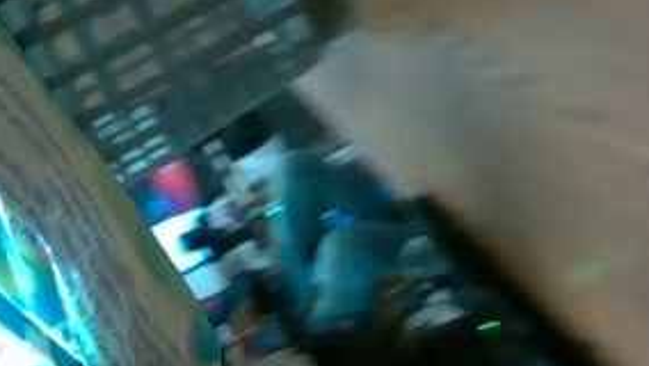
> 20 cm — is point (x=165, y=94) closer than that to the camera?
Nope
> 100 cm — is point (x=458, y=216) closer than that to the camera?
Yep
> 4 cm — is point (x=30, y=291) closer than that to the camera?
Nope
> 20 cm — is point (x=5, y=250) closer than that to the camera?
Yep
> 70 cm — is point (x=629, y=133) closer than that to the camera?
Yep
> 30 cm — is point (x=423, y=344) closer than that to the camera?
Nope
